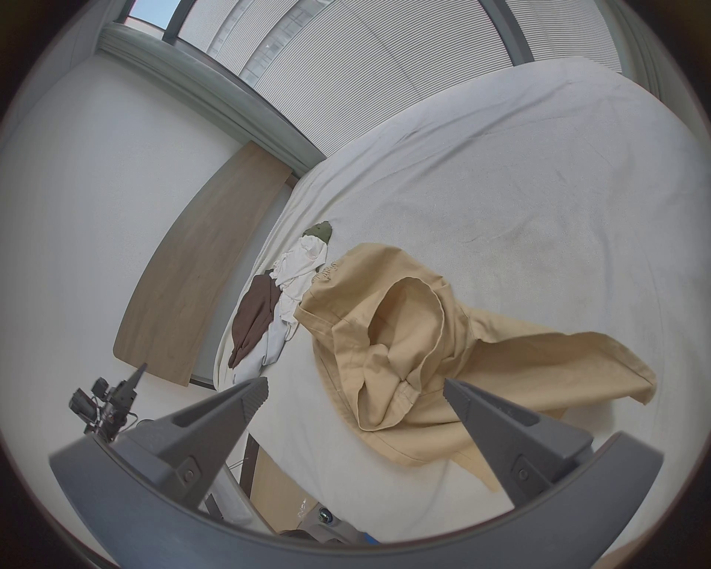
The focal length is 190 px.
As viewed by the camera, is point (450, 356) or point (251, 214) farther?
point (251, 214)

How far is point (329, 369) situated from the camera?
31.2 centimetres

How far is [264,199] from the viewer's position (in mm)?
1096

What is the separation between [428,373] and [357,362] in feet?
0.334

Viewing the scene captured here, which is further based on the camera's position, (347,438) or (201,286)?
(201,286)

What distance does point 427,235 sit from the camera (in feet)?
1.053

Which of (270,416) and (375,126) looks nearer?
(270,416)

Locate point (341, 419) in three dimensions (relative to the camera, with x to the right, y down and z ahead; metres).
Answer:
(-0.020, 0.210, 0.262)

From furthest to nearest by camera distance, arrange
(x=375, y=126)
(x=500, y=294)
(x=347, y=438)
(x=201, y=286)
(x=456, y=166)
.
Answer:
(x=375, y=126), (x=201, y=286), (x=456, y=166), (x=347, y=438), (x=500, y=294)

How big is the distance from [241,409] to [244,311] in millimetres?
647

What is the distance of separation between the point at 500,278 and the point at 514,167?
232 mm

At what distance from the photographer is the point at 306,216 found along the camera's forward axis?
30.01 inches

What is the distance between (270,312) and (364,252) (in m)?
0.355

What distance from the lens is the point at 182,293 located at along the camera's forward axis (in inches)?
28.01

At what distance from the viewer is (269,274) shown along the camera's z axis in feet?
2.144

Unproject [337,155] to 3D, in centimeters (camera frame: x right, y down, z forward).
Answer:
(-10.7, -78.6, 102.2)

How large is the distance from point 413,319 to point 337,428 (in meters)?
0.210

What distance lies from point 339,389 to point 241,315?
51.4cm

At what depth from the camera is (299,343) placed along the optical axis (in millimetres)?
424

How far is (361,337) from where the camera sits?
0.247 metres

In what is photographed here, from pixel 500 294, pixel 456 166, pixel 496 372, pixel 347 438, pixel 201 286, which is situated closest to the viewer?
pixel 496 372

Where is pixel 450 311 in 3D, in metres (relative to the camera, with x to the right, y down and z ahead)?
(0.104, 0.028, 0.195)

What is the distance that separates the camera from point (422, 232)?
1.086ft
